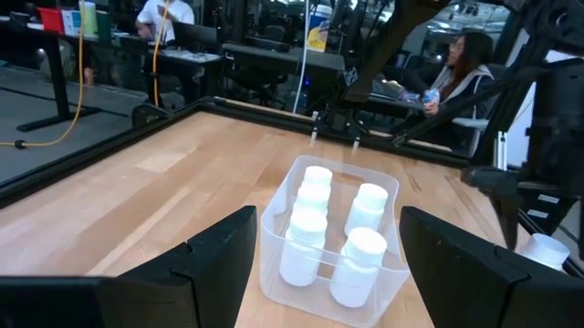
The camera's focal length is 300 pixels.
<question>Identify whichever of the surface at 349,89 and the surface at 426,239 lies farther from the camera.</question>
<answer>The surface at 349,89.</answer>
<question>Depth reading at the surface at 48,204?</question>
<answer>0.349 metres.</answer>
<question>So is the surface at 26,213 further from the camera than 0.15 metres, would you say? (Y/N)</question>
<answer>Y.</answer>
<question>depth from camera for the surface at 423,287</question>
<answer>0.088 metres.</answer>
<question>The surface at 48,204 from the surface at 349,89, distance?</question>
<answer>0.572 metres.</answer>
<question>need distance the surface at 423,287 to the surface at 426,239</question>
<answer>0.015 metres.</answer>
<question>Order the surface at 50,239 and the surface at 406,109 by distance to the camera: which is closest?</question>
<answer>The surface at 50,239.</answer>
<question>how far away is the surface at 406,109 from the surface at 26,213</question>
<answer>1.067 metres.</answer>
